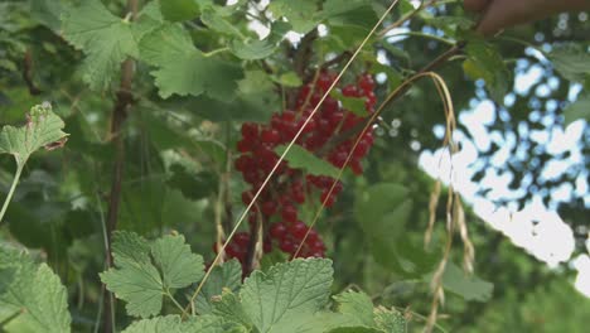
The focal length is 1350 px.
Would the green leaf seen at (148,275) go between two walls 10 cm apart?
yes
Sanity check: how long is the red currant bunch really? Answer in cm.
It's 13.8 cm long.
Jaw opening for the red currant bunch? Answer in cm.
7.0 cm or so.
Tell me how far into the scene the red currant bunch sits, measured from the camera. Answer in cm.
Maybe 86.2 cm.
